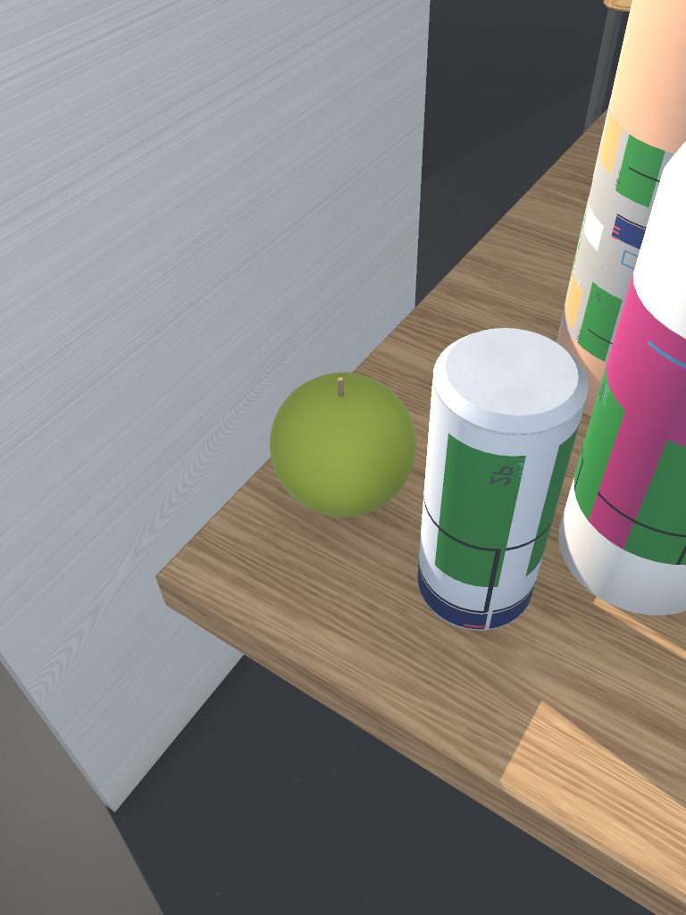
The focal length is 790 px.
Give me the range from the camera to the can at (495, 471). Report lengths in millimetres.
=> 271
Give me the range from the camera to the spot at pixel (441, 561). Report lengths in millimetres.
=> 325
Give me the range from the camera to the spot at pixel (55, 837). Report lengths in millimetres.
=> 1052
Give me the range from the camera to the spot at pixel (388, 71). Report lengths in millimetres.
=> 903
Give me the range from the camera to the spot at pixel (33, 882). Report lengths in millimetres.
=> 1016
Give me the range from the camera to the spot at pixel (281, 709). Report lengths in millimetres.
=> 1164
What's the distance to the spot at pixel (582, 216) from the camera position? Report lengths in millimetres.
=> 580
